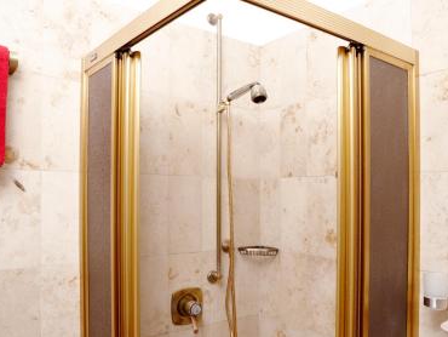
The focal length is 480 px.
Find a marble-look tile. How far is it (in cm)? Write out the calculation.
Pixel: (13, 218)
Endpoints: (12, 268), (15, 170)
Span in the image = √((15 − 12)² + (268 − 170)²) = 98 px
True span ≈ 27.2 cm
Depth = focal length × true span / span in the image = 480 × 27.2 / 98 = 133.2 cm
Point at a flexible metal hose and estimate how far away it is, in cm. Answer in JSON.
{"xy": [231, 238], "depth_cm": 171.0}
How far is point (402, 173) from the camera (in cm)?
134.0
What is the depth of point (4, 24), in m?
1.31
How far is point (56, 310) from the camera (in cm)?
139.2
